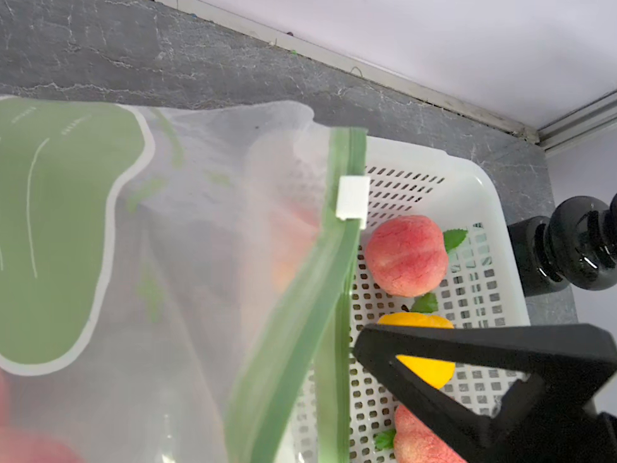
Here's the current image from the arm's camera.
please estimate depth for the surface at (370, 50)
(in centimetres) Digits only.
55.4
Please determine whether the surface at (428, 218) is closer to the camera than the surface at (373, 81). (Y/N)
Y
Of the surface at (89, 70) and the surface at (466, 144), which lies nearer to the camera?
surface at (89, 70)
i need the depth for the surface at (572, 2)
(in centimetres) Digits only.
54.0
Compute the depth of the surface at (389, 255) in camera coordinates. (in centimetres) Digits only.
40.0
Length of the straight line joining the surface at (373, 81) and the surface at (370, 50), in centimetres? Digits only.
3.5
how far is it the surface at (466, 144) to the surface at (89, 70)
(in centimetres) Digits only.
48.5
